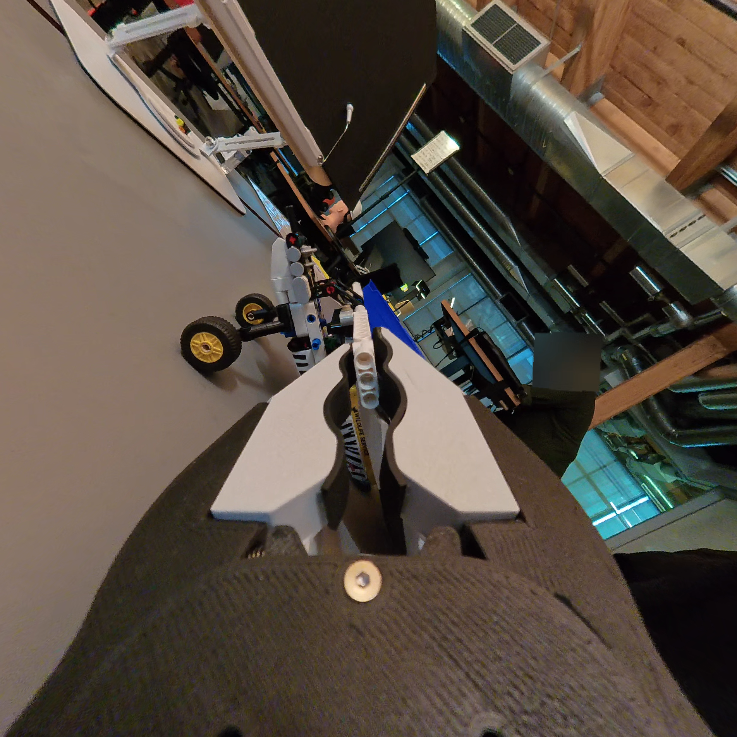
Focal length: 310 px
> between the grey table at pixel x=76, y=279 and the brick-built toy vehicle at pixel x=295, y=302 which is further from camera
The brick-built toy vehicle
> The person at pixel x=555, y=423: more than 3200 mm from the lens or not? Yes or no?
No
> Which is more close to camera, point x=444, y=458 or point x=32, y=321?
Point x=444, y=458
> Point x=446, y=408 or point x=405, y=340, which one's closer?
Point x=446, y=408
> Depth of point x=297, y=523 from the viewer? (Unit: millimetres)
66 mm
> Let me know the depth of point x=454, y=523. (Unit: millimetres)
63 mm
